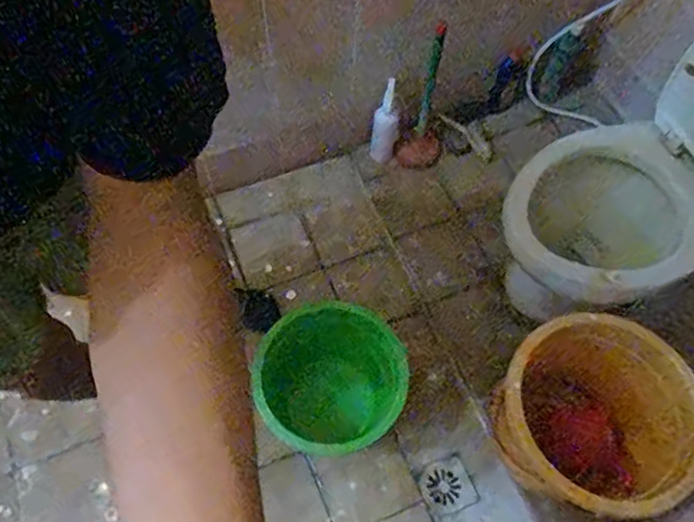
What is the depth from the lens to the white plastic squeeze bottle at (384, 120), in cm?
152.1
